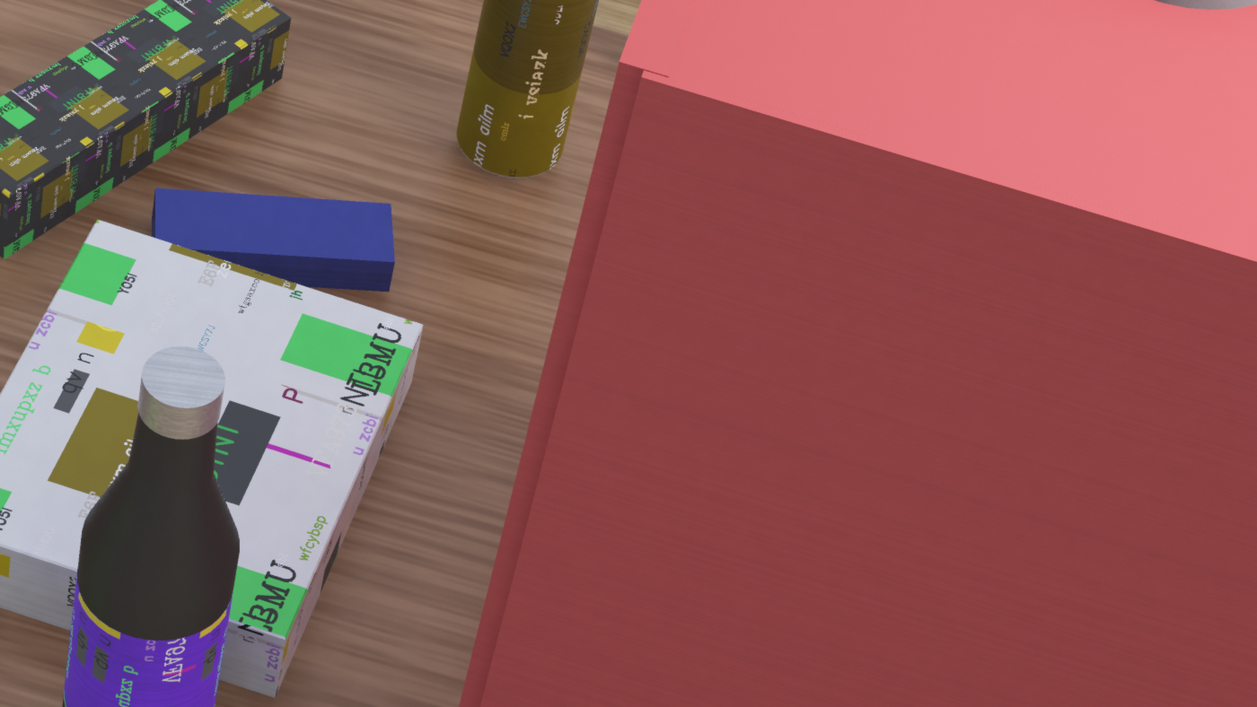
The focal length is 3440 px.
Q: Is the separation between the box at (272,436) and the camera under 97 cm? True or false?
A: false
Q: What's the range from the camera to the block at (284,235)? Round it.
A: 159 cm
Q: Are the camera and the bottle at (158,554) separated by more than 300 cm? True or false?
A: false
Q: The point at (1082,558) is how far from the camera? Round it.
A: 120 cm
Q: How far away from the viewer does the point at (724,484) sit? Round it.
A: 122 cm
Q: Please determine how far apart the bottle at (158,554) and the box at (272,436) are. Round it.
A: 21 cm
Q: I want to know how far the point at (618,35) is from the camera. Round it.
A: 176 cm
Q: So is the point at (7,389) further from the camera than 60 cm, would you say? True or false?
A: true
